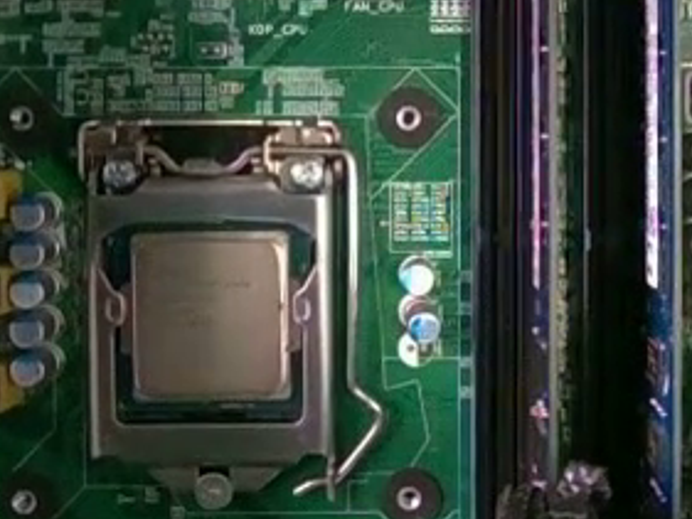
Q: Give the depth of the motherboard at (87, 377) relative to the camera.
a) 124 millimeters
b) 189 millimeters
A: b
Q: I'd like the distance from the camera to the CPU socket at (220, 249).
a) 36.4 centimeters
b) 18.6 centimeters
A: b
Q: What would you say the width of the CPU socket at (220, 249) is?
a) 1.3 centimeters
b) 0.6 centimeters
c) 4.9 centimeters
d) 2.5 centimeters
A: c
